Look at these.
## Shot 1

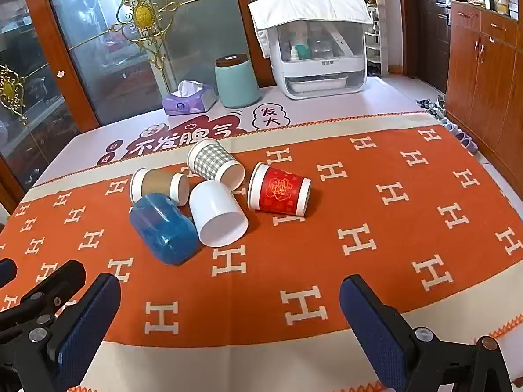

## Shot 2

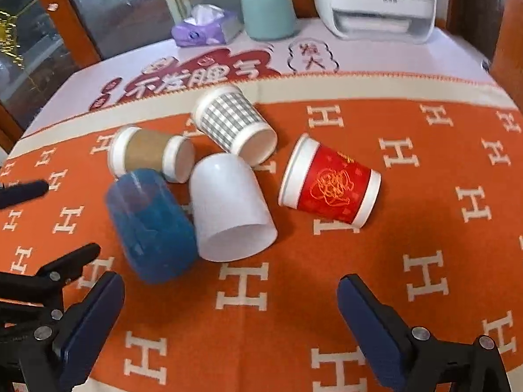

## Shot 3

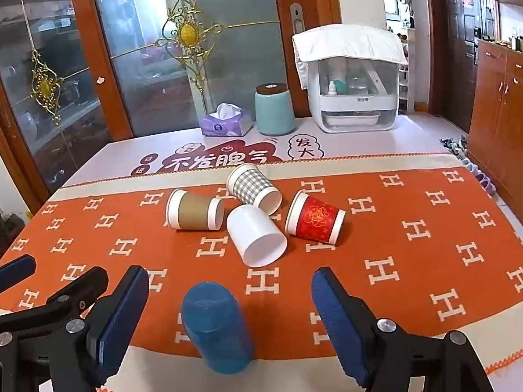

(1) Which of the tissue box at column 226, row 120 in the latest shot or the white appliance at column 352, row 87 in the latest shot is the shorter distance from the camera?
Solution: the white appliance
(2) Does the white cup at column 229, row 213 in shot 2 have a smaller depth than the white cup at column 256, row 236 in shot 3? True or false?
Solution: true
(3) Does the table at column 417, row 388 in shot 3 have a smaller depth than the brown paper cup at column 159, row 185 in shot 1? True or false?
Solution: true
